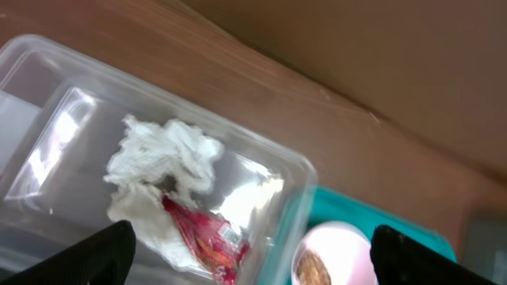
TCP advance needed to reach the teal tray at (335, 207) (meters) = 0.238
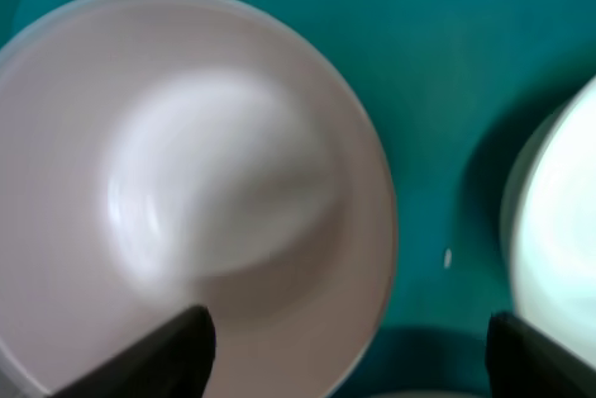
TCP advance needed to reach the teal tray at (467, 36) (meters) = 0.074
